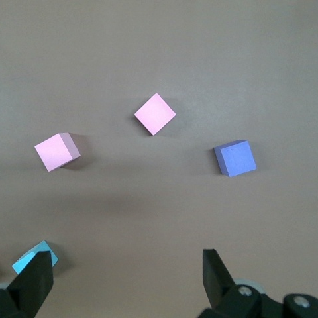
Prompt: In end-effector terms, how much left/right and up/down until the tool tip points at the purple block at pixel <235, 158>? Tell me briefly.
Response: Slide 19.7 cm right and 2.3 cm up.

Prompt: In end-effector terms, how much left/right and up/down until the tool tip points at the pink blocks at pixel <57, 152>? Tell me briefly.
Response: Slide 16.5 cm left and 3.3 cm up.

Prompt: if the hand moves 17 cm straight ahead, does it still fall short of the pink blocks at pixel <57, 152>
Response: Yes.

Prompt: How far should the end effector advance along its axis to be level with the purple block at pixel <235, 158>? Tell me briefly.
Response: 35.4 cm or so.

